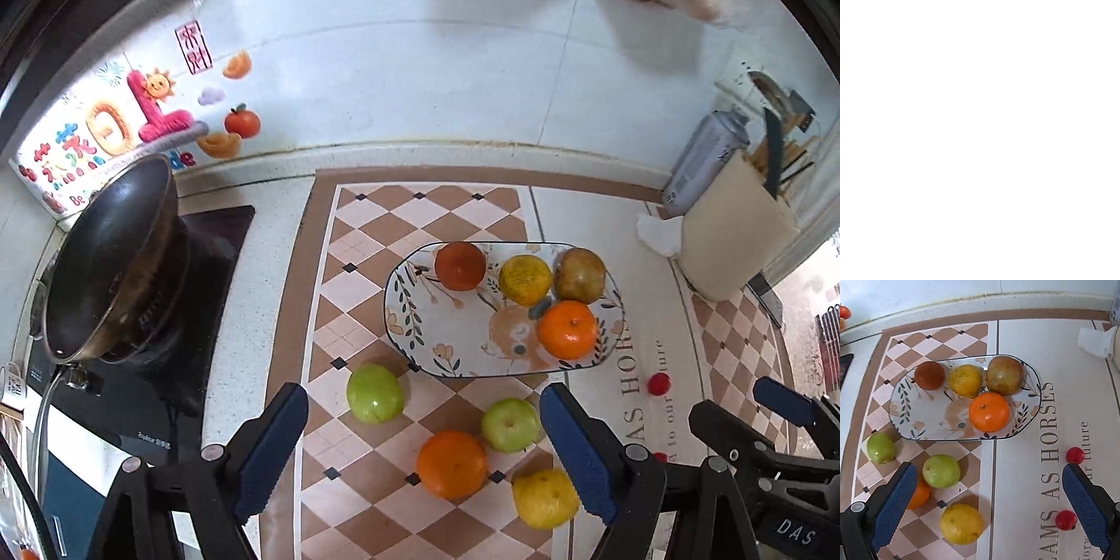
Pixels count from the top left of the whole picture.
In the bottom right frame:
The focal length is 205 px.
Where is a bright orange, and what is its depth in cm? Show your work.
Location: (989, 411)
Edge pixels: (970, 422), (1008, 403)
Size in the image = √((1008 - 970)² + (422 - 403)²) = 42 px
Physical size ≈ 6.3 cm
Depth = focal length × physical size / size in the image = 205 × 6.3 / 42 = 30.8 cm
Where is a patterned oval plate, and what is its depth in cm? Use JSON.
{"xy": [906, 420], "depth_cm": 36.2}
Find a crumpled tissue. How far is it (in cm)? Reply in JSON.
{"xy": [1094, 341], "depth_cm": 37.1}
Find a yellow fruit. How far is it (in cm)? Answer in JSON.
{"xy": [961, 523], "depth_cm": 23.7}
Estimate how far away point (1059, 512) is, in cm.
26.5
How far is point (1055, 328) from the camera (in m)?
0.412
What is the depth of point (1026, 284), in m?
0.395
